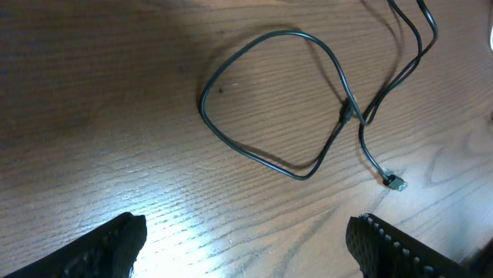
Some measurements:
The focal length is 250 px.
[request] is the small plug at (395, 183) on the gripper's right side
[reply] yes
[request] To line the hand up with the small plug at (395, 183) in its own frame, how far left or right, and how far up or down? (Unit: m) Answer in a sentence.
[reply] To line the gripper up with the small plug at (395, 183) in its own frame, it should move 0.158 meters right and 0.087 meters down.
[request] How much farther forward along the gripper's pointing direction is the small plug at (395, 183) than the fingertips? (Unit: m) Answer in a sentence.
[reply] Along the tool axis, the small plug at (395, 183) sits beyond the tool tip by 0.148 meters.
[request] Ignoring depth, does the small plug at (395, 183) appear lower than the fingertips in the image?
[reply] No.
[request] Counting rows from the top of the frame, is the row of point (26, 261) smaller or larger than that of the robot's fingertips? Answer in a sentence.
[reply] The row number is larger for point (26, 261).
